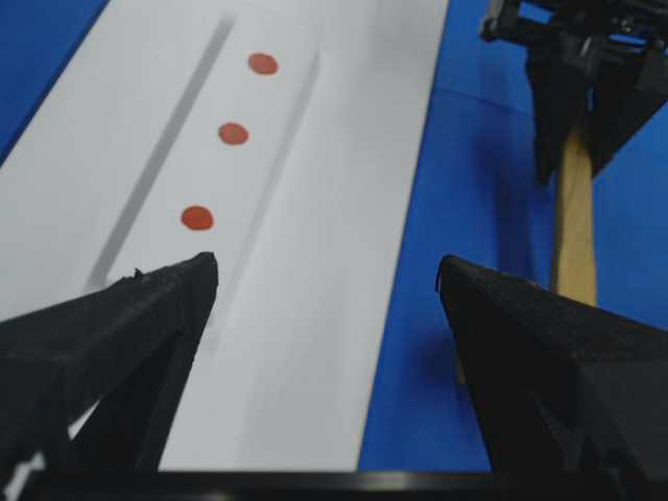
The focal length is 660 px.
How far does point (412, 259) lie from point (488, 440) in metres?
0.25

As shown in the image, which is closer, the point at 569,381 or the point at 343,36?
the point at 569,381

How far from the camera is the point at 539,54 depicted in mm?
362

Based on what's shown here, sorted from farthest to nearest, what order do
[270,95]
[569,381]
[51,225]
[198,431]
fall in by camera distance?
[270,95] > [51,225] > [198,431] > [569,381]

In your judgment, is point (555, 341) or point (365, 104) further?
point (365, 104)

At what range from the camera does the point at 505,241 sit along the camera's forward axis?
40.4 centimetres

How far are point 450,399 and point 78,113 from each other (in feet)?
0.87

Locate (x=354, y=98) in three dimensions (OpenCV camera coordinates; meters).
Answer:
(0.020, -0.097, 0.436)

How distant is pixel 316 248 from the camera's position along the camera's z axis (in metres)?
0.37

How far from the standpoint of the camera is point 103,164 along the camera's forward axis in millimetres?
372

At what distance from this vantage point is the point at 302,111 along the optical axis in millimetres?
417

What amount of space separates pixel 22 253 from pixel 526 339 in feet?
0.95

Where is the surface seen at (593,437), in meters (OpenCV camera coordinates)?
(0.037, 0.026, 0.091)

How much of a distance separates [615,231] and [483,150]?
0.10 m

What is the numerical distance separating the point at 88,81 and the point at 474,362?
1.101 feet

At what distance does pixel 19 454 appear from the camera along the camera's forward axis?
0.09 meters

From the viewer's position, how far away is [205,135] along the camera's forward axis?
374 mm

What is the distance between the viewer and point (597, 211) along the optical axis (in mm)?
434

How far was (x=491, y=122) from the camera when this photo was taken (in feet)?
1.50

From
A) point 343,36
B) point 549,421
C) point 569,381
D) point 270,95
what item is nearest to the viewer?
point 569,381

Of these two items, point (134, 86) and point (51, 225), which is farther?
point (134, 86)

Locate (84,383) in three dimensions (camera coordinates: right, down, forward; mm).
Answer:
(-34, 19, 94)

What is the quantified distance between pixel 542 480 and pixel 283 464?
9.30 inches
